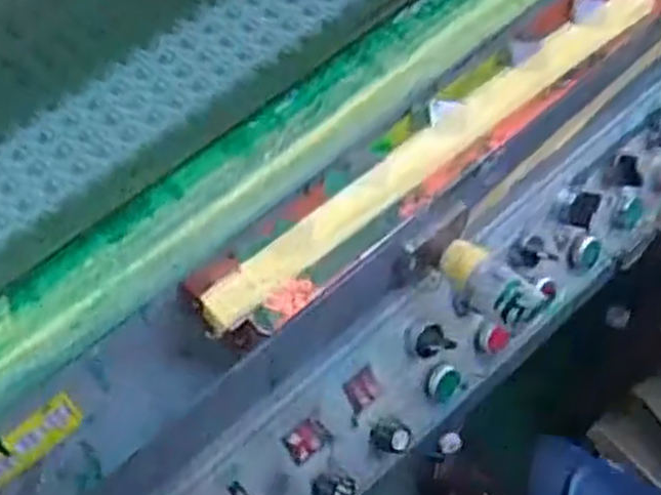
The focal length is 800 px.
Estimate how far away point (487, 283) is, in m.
0.529
